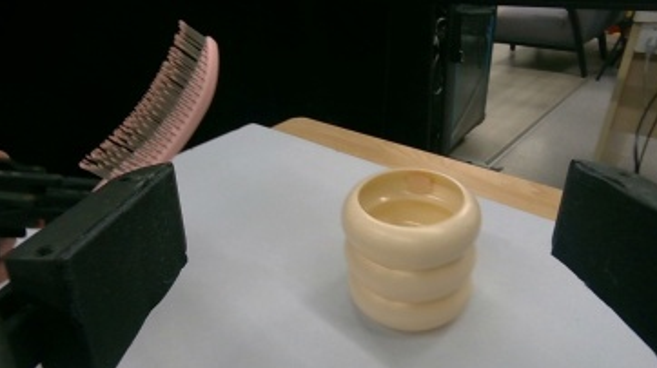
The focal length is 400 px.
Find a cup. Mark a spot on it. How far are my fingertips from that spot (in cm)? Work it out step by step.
Where the fingertips would meet: at (371, 207), depth ~ 11.2 cm
Cup: at (411, 247), depth ~ 26.1 cm
Ahead = object depth - fingertip depth = 26.1 - 11.2 = 14.9 cm
Right of the fingertips ~ 3.8 cm
Down from the fingertips ~ 3.5 cm
Straight-line distance = sqrt(ahead**2 + right**2 + down**2) = sqrt(14.9**2 + 3.8**2 + 3.5**2) = 15.8 cm
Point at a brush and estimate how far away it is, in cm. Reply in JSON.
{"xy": [162, 100], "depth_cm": 26.6}
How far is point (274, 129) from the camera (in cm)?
66.6
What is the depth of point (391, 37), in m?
1.41
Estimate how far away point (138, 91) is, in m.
1.15
